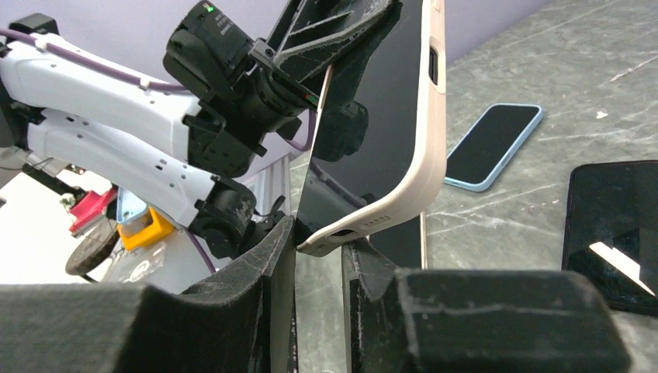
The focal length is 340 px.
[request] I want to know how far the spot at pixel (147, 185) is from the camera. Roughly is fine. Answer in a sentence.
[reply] The spot at pixel (147, 185) sits about 41cm away.
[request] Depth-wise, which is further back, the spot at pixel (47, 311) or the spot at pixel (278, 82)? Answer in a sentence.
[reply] The spot at pixel (278, 82) is further.
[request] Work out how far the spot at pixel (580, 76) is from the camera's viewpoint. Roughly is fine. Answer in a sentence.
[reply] It's 45cm away.
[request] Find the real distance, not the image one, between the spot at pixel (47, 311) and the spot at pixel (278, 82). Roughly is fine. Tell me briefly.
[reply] Estimated: 21cm.
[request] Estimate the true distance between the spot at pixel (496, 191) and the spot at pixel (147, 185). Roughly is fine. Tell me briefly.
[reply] Roughly 42cm.
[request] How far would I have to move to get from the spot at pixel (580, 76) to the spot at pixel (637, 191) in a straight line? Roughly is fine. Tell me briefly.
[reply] Roughly 22cm.
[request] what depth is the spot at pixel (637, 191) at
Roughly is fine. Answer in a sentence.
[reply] The spot at pixel (637, 191) sits about 30cm away.
